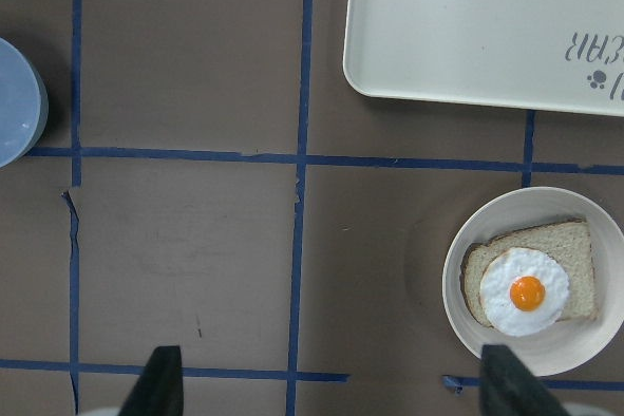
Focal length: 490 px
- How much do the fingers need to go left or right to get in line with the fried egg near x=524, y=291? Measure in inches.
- It comes to 8.8 inches to the right.
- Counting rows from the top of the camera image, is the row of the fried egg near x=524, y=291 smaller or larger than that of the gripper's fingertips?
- The row number is smaller for the fried egg near x=524, y=291.
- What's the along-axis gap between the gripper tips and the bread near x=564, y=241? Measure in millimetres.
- 345 millimetres ahead.
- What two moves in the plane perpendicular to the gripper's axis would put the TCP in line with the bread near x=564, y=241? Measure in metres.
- You'd move 0.269 metres to the right and 0.042 metres down.
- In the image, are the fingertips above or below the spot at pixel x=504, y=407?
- In the image, the fingertips are above the spot at pixel x=504, y=407.
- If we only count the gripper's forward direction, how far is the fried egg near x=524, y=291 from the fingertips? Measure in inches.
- Something like 13.0 inches.
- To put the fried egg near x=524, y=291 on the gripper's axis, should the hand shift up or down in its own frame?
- Go down.
